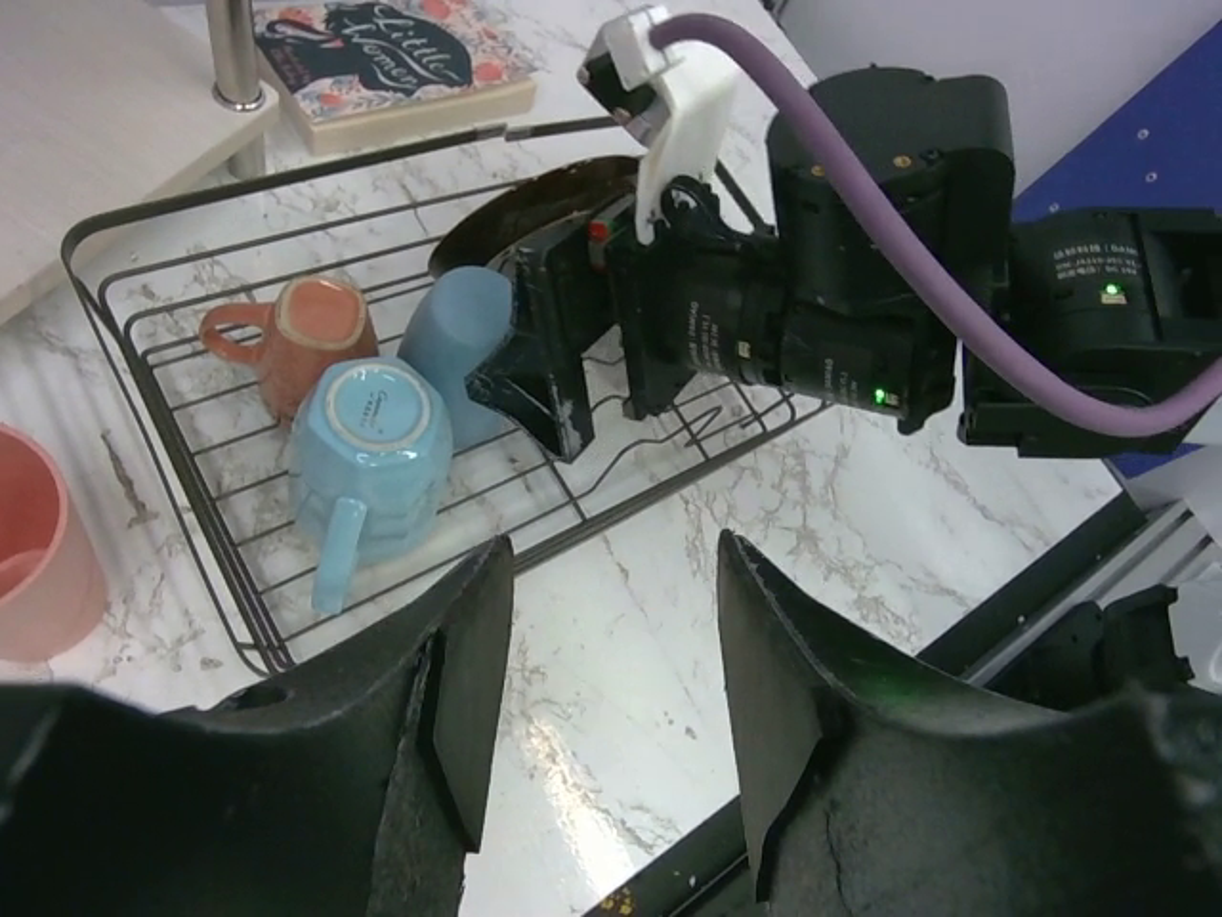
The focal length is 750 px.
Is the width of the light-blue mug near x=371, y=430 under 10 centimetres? Yes
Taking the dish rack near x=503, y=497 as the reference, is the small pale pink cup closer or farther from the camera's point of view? Closer
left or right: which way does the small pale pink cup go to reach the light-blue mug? Right
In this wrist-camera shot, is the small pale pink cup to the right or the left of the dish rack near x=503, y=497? Left
